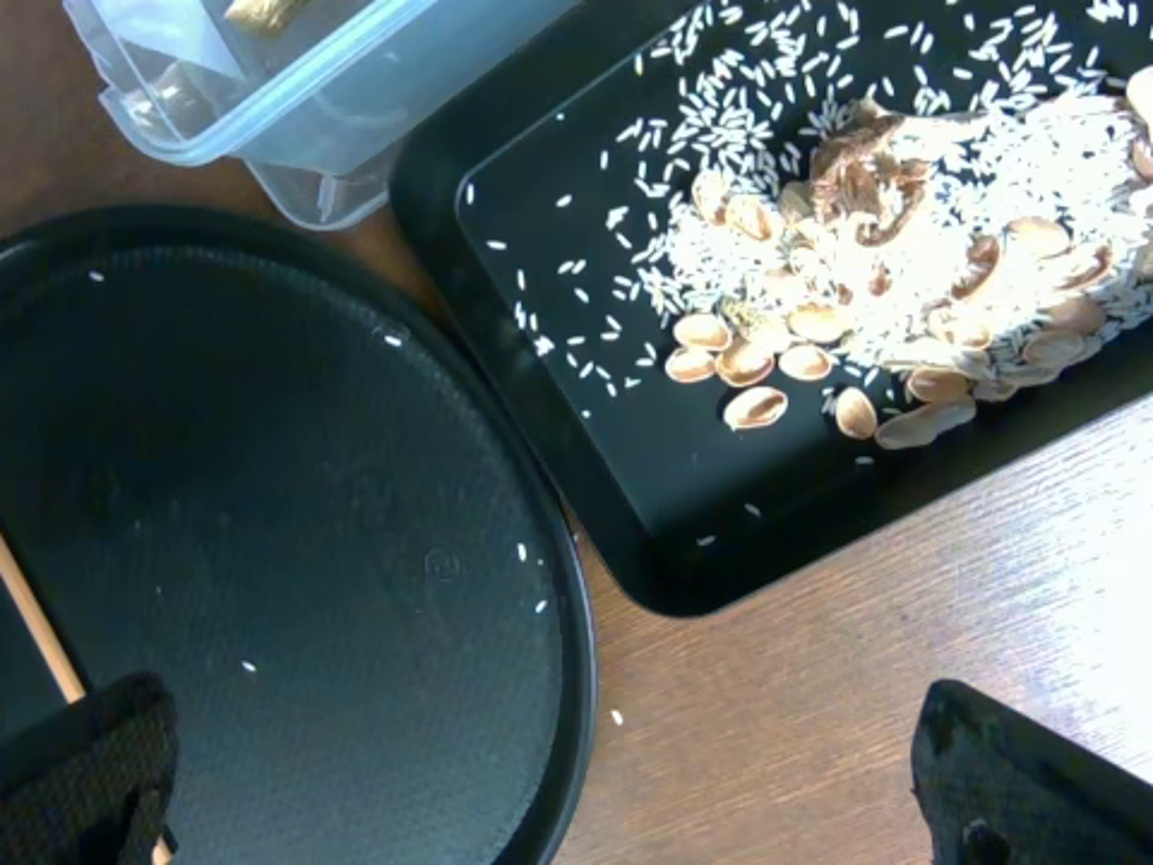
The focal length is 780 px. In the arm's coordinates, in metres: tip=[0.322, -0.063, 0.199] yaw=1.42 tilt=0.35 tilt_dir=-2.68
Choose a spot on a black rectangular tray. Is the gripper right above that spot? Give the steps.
Black rectangular tray: pixel (668, 481)
Going straight down, the gripper lands at: (656, 449)
Gap right in the picture ≈ 0.005 m
Gap up in the picture ≈ -0.011 m
Picture right, in the arm's axes = (cos(yaw), sin(yaw)) = (cos(1.42), sin(1.42)) = (0.150, 0.989)
Picture up, in the arm's axes = (-sin(yaw), cos(yaw)) = (-0.989, 0.150)
Move = gap right × picture right + gap up × picture up = 0.005 × (0.150, 0.989) + (-0.011) × (-0.989, 0.150) = (0.012, 0.003) m
Goal = tip + move = (0.322, -0.063) + (0.012, 0.003) = (0.334, -0.060) m
Length of the move = √(0.012² + 0.003²) = 0.012 m
Lined up (within 0.02 m)? 0.012 < 0.02, so yes
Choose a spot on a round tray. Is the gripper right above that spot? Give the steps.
Round tray: pixel (251, 467)
Going straight down, the gripper lands at: (656, 449)
Gap right in the picture ≈ -0.170 m
Gap up in the picture ≈ -0.015 m
Picture right, in the arm's axes = (cos(yaw), sin(yaw)) = (cos(1.42), sin(1.42)) = (0.150, 0.989)
Picture up, in the arm's axes = (-sin(yaw), cos(yaw)) = (-0.989, 0.150)
Move = gap right × picture right + gap up × picture up = -0.170 × (0.150, 0.989) + (-0.015) × (-0.989, 0.150) = (-0.011, -0.170) m
Goal = tip + move = (0.322, -0.063) + (-0.011, -0.170) = (0.311, -0.233) m
Length of the move = √((-0.011)² + (-0.170)²) = 0.170 m
Lined up (within 0.02 m)? 0.170 ≥ 0.02, so no
